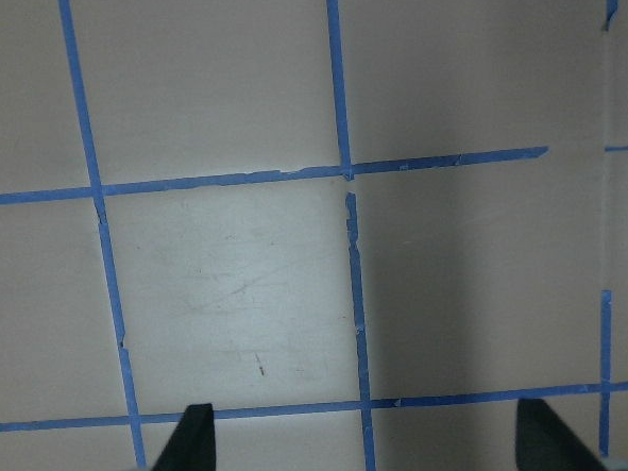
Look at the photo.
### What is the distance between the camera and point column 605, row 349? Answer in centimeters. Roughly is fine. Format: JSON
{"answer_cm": 49}

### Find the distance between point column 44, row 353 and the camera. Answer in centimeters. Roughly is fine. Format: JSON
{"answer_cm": 52}

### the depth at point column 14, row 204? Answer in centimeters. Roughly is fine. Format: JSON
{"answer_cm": 49}

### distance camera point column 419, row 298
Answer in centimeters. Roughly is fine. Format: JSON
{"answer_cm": 49}

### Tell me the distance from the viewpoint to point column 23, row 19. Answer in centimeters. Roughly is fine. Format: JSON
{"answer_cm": 46}

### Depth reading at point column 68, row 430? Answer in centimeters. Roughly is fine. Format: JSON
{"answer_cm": 53}

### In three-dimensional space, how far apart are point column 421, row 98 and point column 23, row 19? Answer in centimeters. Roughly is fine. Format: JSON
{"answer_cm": 37}

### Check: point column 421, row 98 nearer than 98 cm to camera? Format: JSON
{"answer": true}

